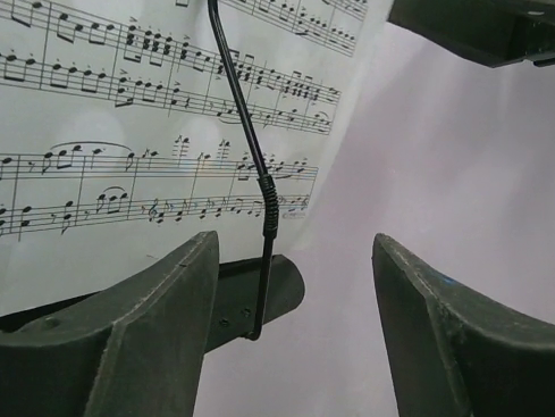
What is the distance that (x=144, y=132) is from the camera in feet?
0.490

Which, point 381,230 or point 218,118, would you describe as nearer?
point 218,118

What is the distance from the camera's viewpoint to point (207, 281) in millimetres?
136

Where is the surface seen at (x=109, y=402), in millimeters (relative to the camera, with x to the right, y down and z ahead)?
(-25, 28, 67)

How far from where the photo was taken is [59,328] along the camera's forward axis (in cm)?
7.2

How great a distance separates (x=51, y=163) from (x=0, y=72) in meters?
0.028

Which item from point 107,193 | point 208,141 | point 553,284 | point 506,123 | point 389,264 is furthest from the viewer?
point 553,284

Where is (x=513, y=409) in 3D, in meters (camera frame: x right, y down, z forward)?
(0.031, 0.026, 0.057)

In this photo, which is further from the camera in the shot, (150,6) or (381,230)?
(381,230)

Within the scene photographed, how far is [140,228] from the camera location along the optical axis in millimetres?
162

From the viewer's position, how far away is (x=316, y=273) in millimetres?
446

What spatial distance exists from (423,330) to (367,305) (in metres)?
0.360

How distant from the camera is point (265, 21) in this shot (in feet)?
0.559

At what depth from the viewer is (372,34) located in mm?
219

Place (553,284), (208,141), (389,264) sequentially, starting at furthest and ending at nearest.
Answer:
(553,284)
(208,141)
(389,264)

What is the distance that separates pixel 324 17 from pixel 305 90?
0.107ft

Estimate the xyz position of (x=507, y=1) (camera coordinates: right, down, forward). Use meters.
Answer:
(0.089, -0.080, 0.163)

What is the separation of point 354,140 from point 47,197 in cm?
30.2

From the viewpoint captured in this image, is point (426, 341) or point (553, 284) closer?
point (426, 341)

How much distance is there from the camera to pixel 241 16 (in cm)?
16.1

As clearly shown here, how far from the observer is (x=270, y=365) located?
49.3 centimetres

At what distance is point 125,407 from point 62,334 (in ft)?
0.053

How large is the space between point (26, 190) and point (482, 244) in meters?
0.366
